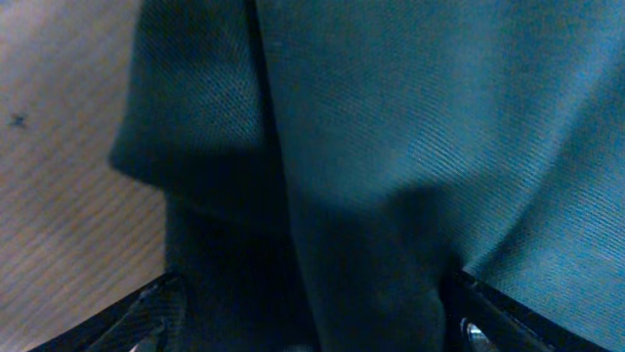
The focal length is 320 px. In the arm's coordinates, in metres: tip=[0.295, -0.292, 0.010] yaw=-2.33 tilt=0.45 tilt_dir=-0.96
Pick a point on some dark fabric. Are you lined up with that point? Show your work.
Dark fabric: at (439, 106)
Spot straight below the gripper: (311, 286)
Gap right in the image ≈ 0.038 m
Gap up in the image ≈ 0.056 m
Image right, in the arm's axes = (cos(yaw), sin(yaw)) = (cos(-2.33), sin(-2.33)) = (-0.688, -0.725)
Image up, in the arm's axes = (-sin(yaw), cos(yaw)) = (0.725, -0.688)
Move = gap right × image right + gap up × image up = 0.038 × (-0.688, -0.725) + 0.056 × (0.725, -0.688) = (0.014, -0.066) m
Target = tip + move = (0.295, -0.292) + (0.014, -0.066) = (0.309, -0.358) m
Distance to move = √(0.014² + (-0.066)²) = 0.067 m
Lined up (within 0.02 m)? 0.067 ≥ 0.02, so no
